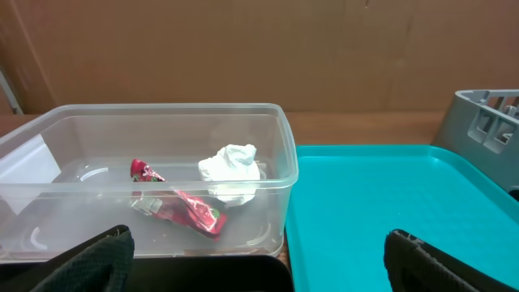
Is the gripper going to be short of the red wrapper even after moving 18 cm in the direction it points? Return a boolean.
Answer:
False
Does the end effector have to travel left to line up with the red wrapper? Return a boolean.
Answer:
True
